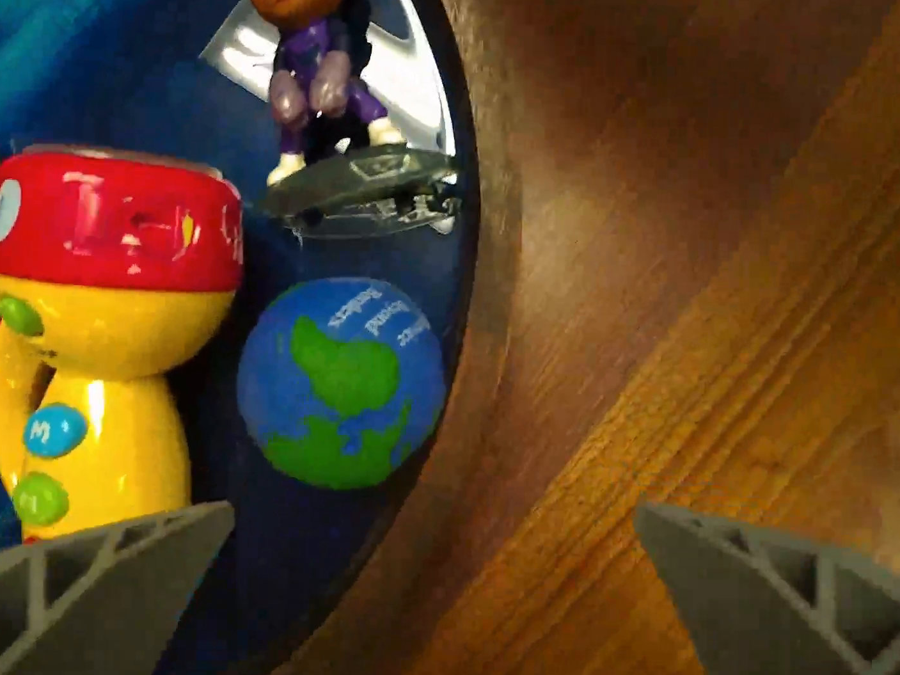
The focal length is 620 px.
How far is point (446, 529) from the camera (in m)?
0.239
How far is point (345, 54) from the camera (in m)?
0.194
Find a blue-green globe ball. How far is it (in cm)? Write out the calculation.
Pixel: (343, 389)
Edges: (327, 279), (353, 488)
Apparent span = √((353 − 327)² + (488 − 279)²) = 211 px
Actual span ≈ 6.1 cm
Distance from the camera = focal length × actual span / apparent span = 620 × 6.1 / 211 = 17.9 cm
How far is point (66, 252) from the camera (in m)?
0.153
